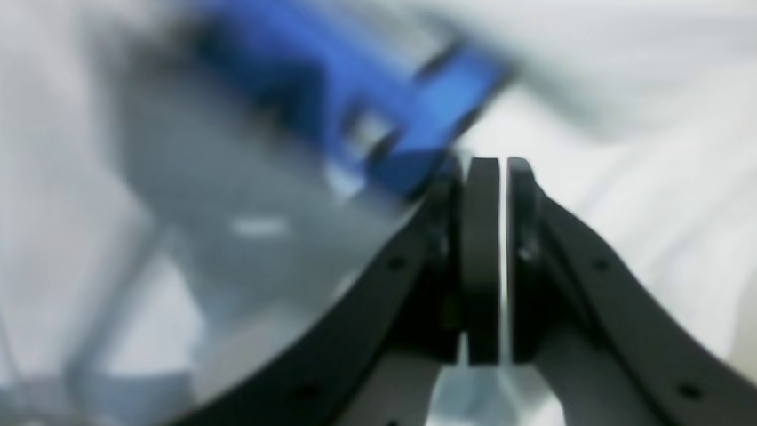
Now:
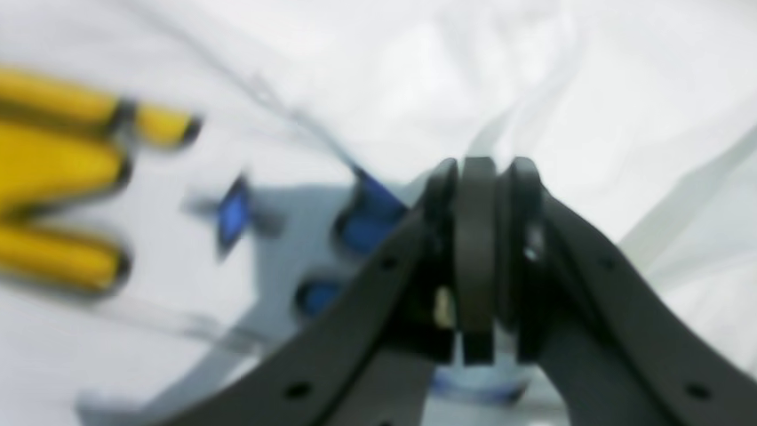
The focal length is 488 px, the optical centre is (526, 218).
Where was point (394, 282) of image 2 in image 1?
on the gripper
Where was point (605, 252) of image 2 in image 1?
on the gripper
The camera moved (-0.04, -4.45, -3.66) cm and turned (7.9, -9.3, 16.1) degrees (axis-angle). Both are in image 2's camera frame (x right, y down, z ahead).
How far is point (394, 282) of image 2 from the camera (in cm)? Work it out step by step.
Match in image 1: it moves with the camera, so can't triangulate
Depth by eye: about 8.0 cm
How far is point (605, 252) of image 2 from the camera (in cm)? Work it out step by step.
Match in image 1: it moves with the camera, so can't triangulate
Depth by eye: about 8.9 cm
